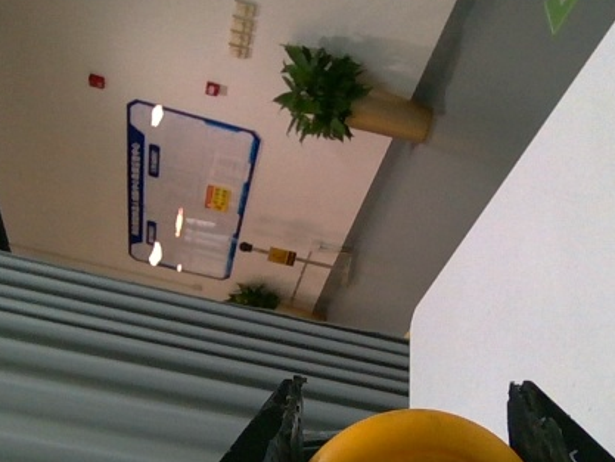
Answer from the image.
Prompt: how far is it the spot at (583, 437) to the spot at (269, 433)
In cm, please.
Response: I get 4.5 cm.

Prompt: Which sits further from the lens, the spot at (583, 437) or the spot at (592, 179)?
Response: The spot at (592, 179) is further.

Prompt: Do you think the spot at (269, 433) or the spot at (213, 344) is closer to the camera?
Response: That's the spot at (269, 433).

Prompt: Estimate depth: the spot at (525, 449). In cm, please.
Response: Estimated at 8.5 cm.

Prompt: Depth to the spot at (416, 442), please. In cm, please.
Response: 7.4 cm.

